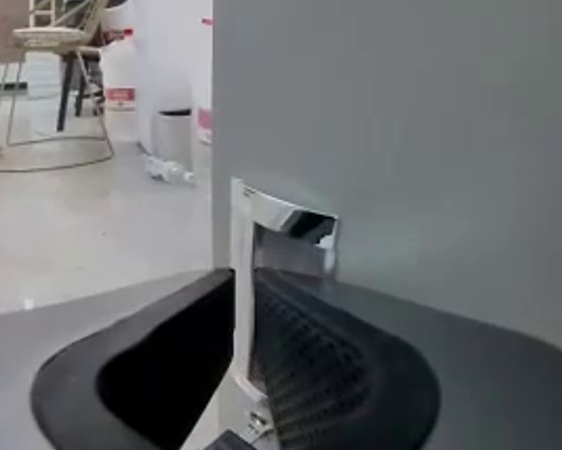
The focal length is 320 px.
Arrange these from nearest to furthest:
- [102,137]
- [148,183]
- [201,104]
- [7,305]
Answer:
[7,305]
[201,104]
[148,183]
[102,137]

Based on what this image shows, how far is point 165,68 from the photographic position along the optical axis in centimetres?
96.1

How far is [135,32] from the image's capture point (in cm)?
101.2

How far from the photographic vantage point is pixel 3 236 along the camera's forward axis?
590 mm

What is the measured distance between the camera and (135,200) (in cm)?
82.4

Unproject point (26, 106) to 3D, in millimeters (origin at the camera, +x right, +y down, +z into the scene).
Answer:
(-2218, -884, 2121)

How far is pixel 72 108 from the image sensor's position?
190.5 cm

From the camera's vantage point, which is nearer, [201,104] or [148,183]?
[201,104]

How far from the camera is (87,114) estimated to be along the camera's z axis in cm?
181.0

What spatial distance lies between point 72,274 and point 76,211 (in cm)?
26.9

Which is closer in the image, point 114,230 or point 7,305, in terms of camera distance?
point 7,305

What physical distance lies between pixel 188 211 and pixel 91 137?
936 mm

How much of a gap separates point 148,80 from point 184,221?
1.936 ft

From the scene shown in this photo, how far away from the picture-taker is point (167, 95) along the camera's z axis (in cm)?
100.5

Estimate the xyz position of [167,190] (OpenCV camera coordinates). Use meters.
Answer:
(-0.330, -0.091, 0.899)

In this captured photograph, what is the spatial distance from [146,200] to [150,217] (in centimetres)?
9.8

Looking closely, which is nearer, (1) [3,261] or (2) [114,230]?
(1) [3,261]

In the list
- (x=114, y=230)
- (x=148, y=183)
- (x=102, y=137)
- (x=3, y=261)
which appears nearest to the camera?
(x=3, y=261)

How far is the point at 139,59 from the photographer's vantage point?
102.6 cm

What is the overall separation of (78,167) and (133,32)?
1.976 feet

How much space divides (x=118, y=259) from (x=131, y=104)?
3.035 ft

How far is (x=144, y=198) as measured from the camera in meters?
0.840

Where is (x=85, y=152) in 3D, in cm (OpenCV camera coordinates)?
(-80.4, -25.7, 114.6)
